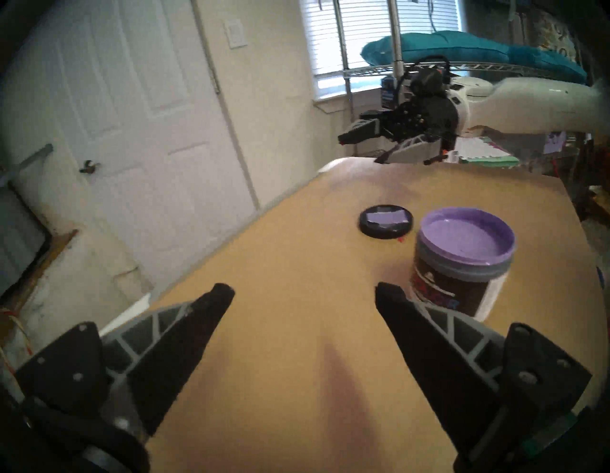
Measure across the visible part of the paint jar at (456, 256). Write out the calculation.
Physical size ≈ 6.6 cm
Opposite edges: (416, 242), (507, 275)
Size in pixels = √((507 − 416)² + (275 − 242)²) = 97 px
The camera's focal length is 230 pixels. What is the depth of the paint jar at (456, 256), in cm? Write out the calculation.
Distance from the camera = focal length × physical size / size in pixels = 230 × 6.6 / 97 = 15.6 cm
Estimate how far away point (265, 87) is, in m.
0.948
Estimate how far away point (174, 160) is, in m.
1.072
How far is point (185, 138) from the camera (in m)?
1.029
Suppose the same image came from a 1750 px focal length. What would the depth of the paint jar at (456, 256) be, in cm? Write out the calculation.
Distance from the camera = focal length × physical size / size in pixels = 1750 × 6.6 / 97 = 119.1 cm
